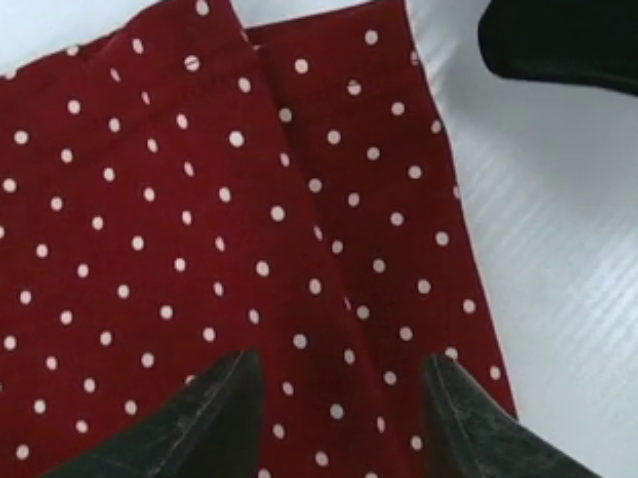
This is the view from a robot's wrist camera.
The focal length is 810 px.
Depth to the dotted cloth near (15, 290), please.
19.7 centimetres.
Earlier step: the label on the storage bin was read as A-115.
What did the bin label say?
A-115
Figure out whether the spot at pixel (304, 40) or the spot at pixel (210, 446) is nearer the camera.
The spot at pixel (210, 446).
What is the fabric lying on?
The dark red dotted fabric is lying on a white surface.
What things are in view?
Dotted red cloth, white surface, black object, dark gripper fingers
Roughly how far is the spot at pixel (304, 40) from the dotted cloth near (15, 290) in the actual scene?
9.2 centimetres.
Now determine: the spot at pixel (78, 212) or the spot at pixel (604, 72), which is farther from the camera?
The spot at pixel (78, 212).
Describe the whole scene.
A dark red cloth with white dots lies on a white surface, with a fold running down it. Two dark gripper fingers reach in from the bottom edge. Part of a smooth black object shows at the top right.
